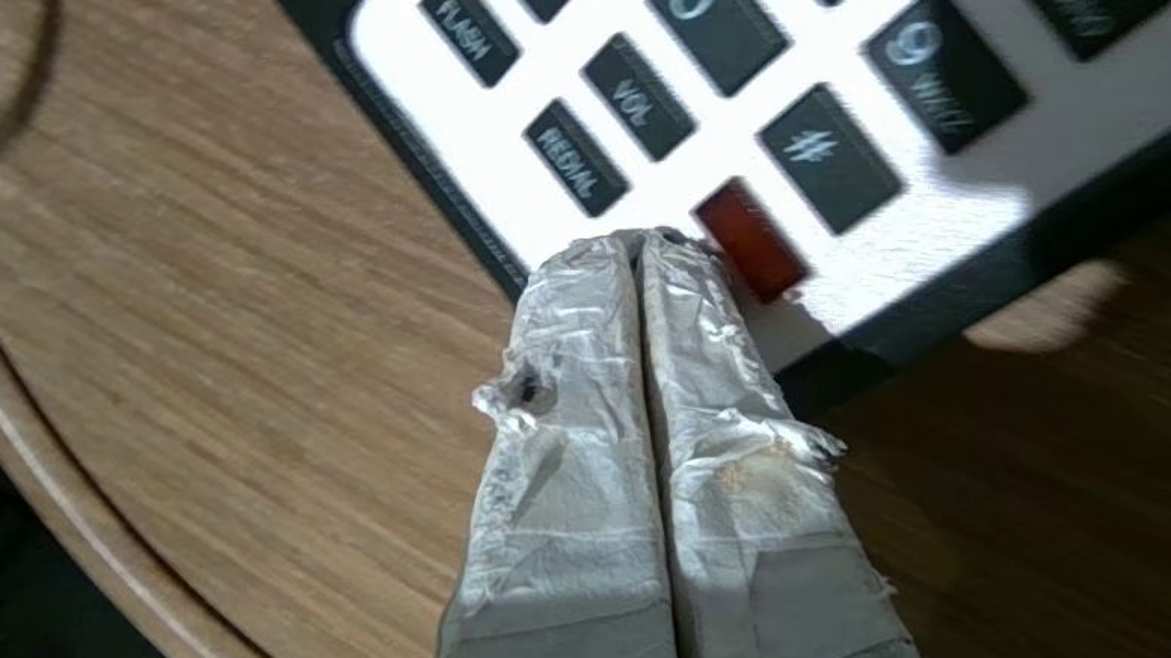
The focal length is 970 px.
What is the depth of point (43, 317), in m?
0.239
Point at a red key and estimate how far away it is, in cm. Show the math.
Location: (753, 242)
Opposite edges: (714, 195), (784, 291)
Size in pixels = sqrt((784 - 714)^2 + (291 - 195)^2) = 119 px
Real size ≈ 1.5 cm
Depth = focal length * real size / size in pixels = 970 * 1.5 / 119 = 12.2 cm
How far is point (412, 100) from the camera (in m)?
0.135
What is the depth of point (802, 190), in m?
0.115
